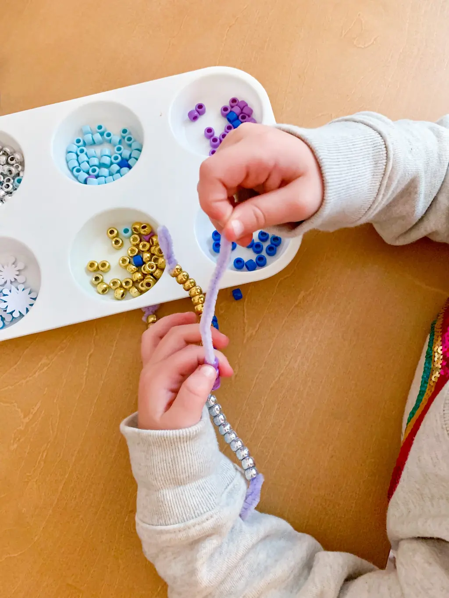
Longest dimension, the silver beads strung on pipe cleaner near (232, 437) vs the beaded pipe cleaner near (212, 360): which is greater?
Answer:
Larger one: the beaded pipe cleaner.
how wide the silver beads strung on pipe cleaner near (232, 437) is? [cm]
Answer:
Around 0.8 cm across.
